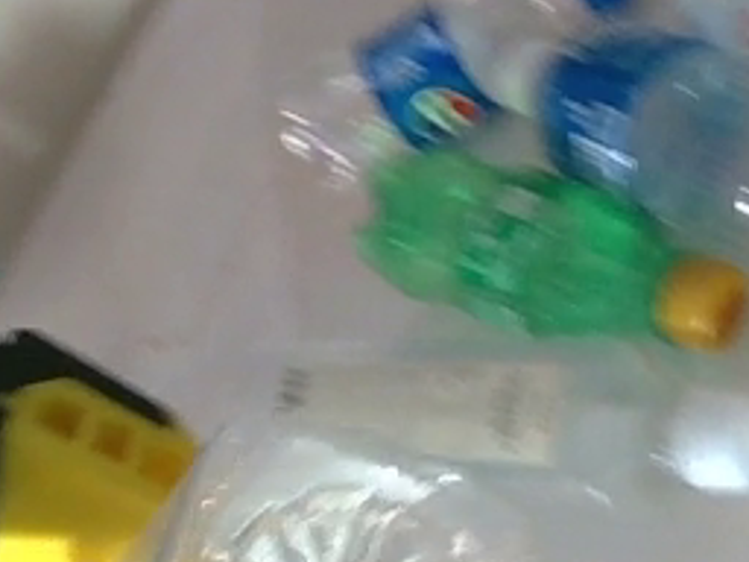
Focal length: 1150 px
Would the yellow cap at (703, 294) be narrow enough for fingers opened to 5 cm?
Yep.
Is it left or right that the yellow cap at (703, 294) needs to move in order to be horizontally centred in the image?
Left.
